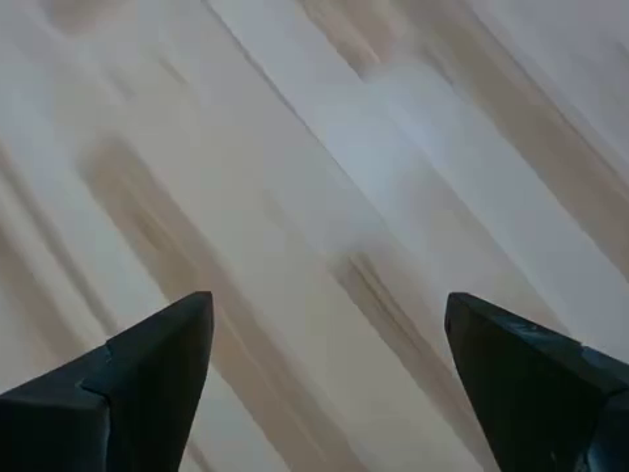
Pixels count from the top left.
Estimate the distance that separates the spot at pixel (620, 382) and the spot at pixel (507, 148). I need it in m. Roughly is fine. Answer: approx 0.22 metres
What's the range from the camera to the spot at pixel (507, 148)? I need it in m. Roughly is fine. Answer: That's 0.26 metres.
Checking: how far is the spot at pixel (288, 413) from my camera right now? I need it in m. Roughly is fine. Answer: Looks like 0.25 metres.
I want to know how far the spot at pixel (625, 414) is from the spot at pixel (288, 413). I need it in m. Roughly is fine. Answer: It's about 0.21 metres.
Which has the larger distance to the camera, the spot at pixel (620, 382) or the spot at pixel (418, 33)? Answer: The spot at pixel (418, 33) is farther.
Which is farther away in this picture, the spot at pixel (455, 336) or the spot at pixel (49, 190)? Answer: The spot at pixel (49, 190) sits farther back.
